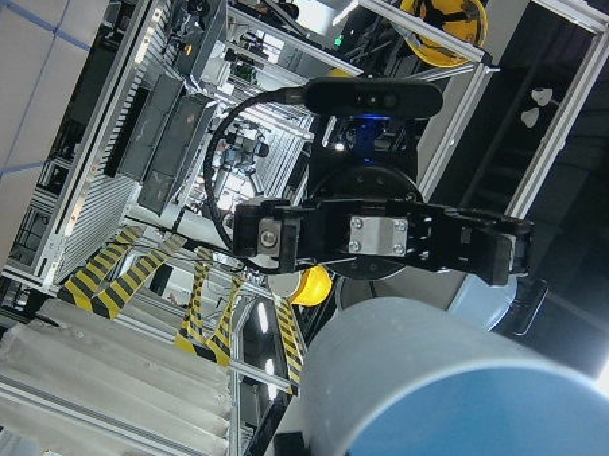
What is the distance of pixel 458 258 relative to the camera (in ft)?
1.045

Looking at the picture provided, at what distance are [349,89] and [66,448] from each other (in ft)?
6.095

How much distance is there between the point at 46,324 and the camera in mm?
2248

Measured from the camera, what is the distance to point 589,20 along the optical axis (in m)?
1.563

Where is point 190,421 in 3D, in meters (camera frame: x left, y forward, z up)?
(0.402, 2.167, -0.687)

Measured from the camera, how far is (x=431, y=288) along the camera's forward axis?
33.2cm

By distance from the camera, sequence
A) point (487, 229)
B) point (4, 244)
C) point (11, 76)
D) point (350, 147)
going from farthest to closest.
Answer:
1. point (4, 244)
2. point (11, 76)
3. point (350, 147)
4. point (487, 229)

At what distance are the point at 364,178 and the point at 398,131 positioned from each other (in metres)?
0.044

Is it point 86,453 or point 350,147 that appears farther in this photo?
point 86,453

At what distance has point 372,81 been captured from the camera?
0.373 metres

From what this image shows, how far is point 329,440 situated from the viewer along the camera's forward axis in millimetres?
130

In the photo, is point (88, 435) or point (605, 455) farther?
point (88, 435)

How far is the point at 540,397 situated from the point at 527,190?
151.1cm

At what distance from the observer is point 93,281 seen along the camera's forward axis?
2.298m

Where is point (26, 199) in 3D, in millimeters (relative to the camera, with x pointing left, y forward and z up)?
(551, 1203, 56)

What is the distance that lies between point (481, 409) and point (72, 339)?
235.2cm

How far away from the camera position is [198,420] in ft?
7.132

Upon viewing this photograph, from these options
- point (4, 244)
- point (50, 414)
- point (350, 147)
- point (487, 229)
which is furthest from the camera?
point (50, 414)

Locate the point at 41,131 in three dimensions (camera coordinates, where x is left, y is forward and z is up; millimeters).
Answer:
(474, 1096, 175)

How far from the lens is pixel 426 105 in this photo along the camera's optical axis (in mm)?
374

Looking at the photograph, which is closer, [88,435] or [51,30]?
[51,30]

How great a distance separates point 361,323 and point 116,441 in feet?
6.437

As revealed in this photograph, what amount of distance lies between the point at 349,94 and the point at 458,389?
22.6 cm
